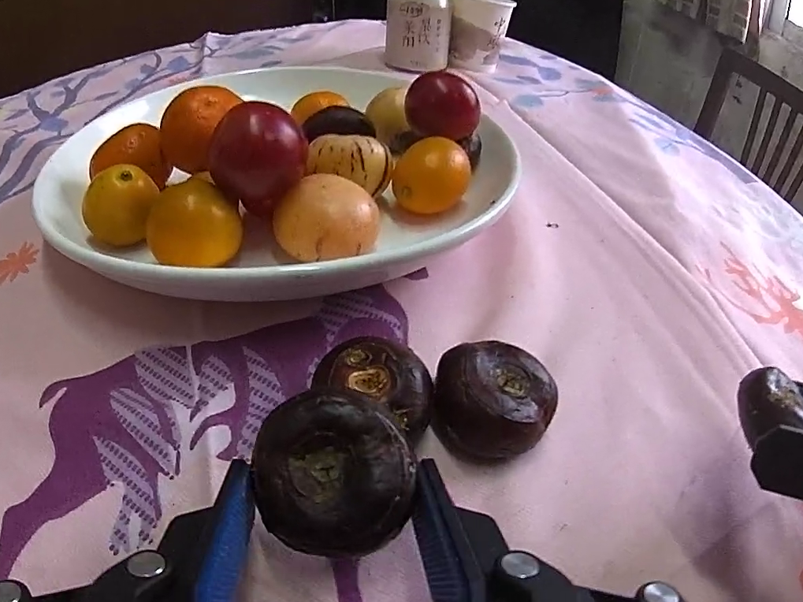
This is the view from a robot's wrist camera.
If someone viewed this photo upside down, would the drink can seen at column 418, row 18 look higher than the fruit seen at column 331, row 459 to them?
no
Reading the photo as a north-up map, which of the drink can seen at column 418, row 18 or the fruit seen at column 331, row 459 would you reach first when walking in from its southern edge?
the fruit
